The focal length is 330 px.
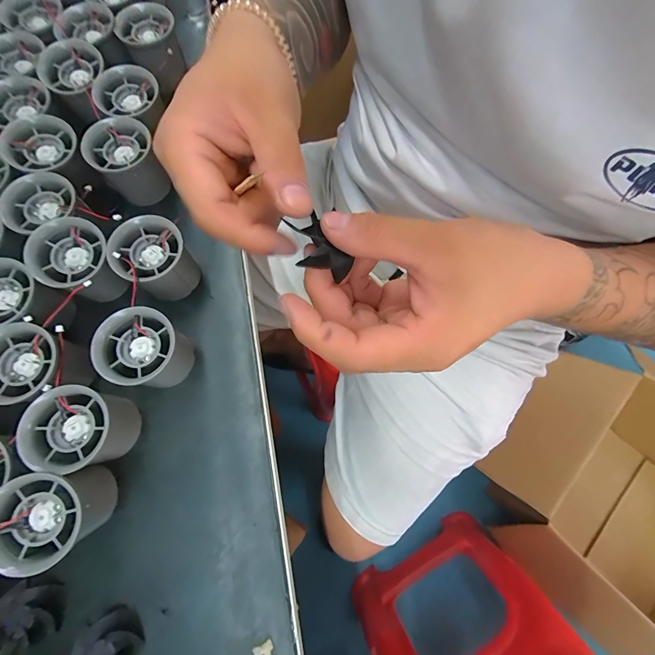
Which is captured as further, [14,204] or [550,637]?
[550,637]

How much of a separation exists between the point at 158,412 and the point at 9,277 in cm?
15.2

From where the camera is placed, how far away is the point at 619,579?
3.098 feet

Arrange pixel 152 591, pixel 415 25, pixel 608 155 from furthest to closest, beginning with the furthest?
1. pixel 152 591
2. pixel 415 25
3. pixel 608 155

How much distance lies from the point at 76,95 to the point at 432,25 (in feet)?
1.024

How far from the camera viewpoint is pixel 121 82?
0.307 m

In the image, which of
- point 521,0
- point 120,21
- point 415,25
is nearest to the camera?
point 521,0

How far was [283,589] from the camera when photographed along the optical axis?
0.242 metres

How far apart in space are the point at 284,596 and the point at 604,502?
3.647ft

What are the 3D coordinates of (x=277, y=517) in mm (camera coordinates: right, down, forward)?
(-39, 147, 256)

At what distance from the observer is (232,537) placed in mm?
251

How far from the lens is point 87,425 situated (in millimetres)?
231

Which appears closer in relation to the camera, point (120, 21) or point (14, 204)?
point (14, 204)

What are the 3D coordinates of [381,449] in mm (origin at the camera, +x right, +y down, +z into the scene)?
(68, 154, 420)

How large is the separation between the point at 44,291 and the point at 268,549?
257 mm

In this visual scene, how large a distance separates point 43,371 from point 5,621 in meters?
0.165

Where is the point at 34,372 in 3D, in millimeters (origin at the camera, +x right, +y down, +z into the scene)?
(-212, 33, 240)

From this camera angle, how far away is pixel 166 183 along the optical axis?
0.322 metres

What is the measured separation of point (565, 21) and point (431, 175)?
0.393 ft

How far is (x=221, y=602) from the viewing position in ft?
0.785

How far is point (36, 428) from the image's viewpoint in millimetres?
223

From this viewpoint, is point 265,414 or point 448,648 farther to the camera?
point 448,648

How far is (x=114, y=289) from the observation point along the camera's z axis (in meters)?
0.289
